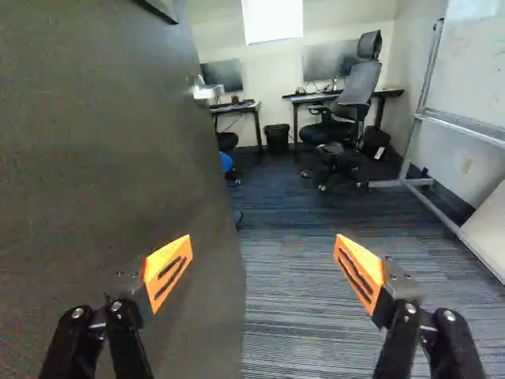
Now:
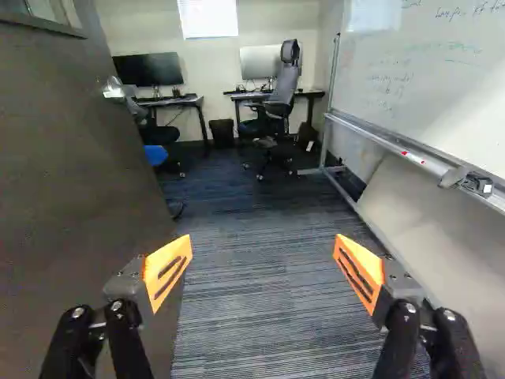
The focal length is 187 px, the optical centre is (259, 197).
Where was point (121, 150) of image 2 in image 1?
[202, 160]
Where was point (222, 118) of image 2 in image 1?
[279, 123]
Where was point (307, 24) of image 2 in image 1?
[382, 15]
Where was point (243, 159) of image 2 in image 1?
[300, 167]
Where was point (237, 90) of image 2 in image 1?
[297, 93]
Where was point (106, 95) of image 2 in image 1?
[194, 95]
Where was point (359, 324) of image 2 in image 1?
out of view
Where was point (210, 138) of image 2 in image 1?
[264, 144]
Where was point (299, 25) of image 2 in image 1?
[373, 18]
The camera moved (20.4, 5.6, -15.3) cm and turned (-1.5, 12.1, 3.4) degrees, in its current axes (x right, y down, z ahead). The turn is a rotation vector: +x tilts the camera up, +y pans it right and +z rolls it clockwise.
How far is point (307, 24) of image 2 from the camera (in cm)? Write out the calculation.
Same point in image 1: (382, 15)
Lens distortion: too large to triangulate
Estimated depth ≈ 244.5 cm
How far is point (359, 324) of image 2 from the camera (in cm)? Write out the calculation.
Same point in image 1: out of view, so can't triangulate
Estimated depth ≈ 87.2 cm
